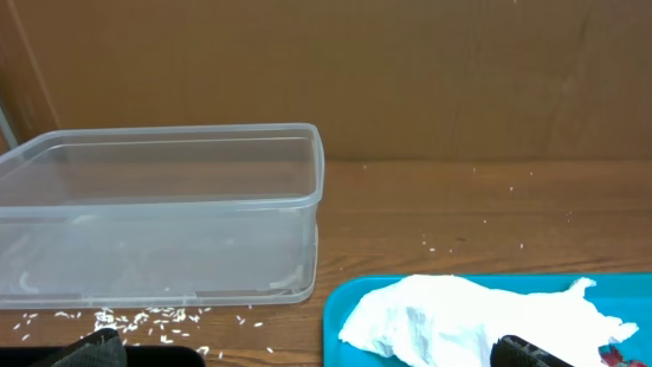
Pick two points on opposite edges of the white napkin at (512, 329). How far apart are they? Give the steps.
Real span ≈ 20.8 cm
Edge pixels: (342, 329), (637, 329)
Span in pixels = 637 − 342 = 295 px
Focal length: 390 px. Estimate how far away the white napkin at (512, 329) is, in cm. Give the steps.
Depth = focal length × real span / span in pixels = 390 × 20.8 / 295 = 27.5 cm
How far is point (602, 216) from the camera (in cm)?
44.8
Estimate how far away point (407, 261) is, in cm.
39.0
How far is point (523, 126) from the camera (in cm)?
57.1
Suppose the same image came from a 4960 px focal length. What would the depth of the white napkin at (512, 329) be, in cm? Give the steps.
Depth = focal length × real span / span in pixels = 4960 × 20.8 / 295 = 349.7 cm
